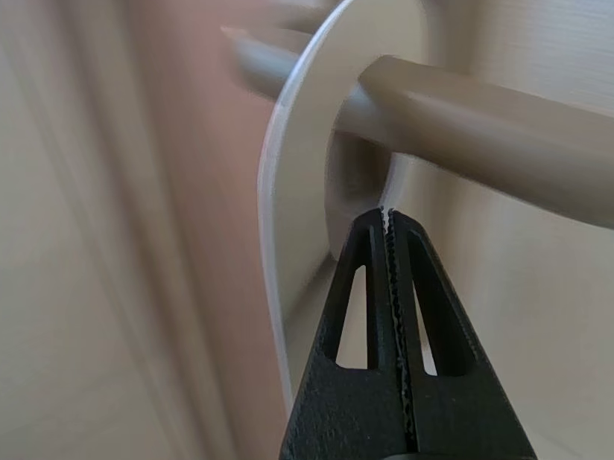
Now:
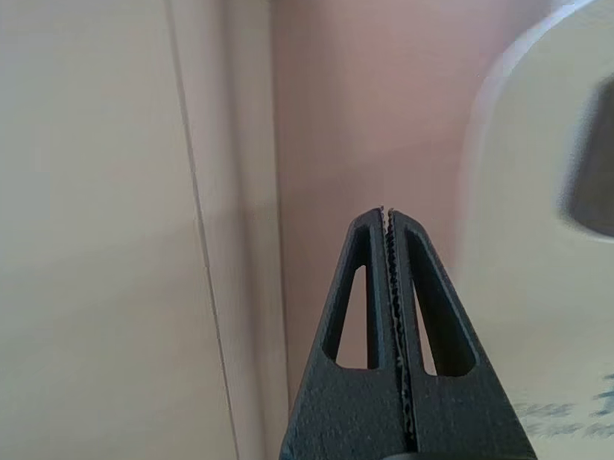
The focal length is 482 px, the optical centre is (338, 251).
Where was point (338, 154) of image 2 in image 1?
[200, 125]
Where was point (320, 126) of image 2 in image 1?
[181, 99]
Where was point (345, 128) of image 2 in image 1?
[199, 100]
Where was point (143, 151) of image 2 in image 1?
[3, 140]
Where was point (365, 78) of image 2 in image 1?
[203, 51]
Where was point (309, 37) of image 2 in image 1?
[153, 14]
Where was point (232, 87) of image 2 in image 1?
[92, 68]
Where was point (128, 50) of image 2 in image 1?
out of view
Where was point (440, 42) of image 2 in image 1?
[247, 15]
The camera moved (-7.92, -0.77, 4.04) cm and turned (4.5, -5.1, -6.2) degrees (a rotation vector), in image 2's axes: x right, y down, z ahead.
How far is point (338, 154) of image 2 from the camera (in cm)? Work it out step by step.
Same point in image 1: (200, 125)
Lens distortion: small
Without the rotation = (200, 125) rotated by (-4.5, 5.1, 6.2) degrees = (259, 155)
Parallax in x = 259 - 338 = -79 px
Pixels from centre = 259 - 338 = -79 px
Depth = (focal length × move right - pixels from centre × move ahead) / parallax = (482 × (-7.92) - (-79) × 4.04) / (-79) = (-3817.44 - (-319.16)) / (-79) = -3498.28 / (-79) = 44.3 cm
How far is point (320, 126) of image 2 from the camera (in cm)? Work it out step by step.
Same point in image 1: (181, 99)
Lens distortion: small
Without the rotation = (181, 99) rotated by (-4.5, 5.1, 6.2) degrees = (244, 130)
Parallax in x = 244 - 320 = -76 px
Pixels from centre = 244 - 338 = -94 px
Depth = (focal length × move right - pixels from centre × move ahead) / parallax = (482 × (-7.92) - (-94) × 4.04) / (-76) = (-3817.44 - (-379.76)) / (-76) = -3437.68 / (-76) = 45.2 cm
